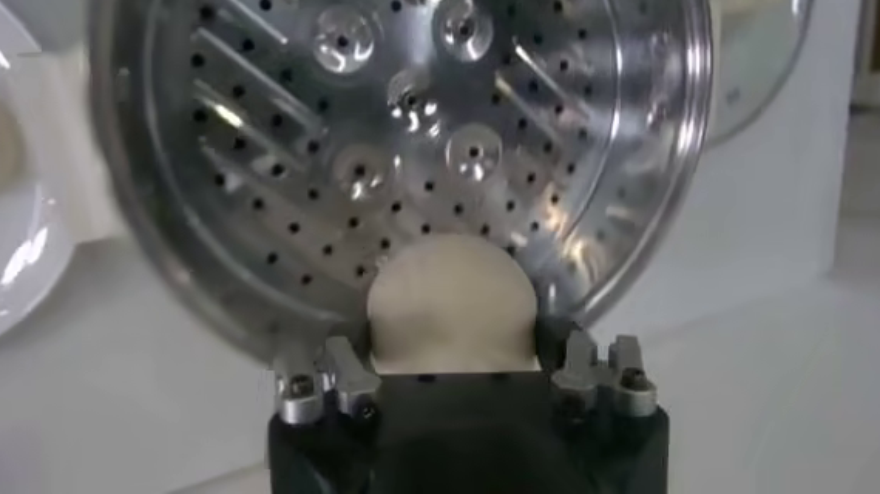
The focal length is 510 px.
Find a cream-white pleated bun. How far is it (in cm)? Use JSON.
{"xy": [453, 297], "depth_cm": 22.7}
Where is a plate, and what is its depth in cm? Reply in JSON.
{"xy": [6, 236], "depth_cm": 38.2}
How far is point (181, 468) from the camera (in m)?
0.48
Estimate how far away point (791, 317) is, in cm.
58.4
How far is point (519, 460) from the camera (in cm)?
12.8
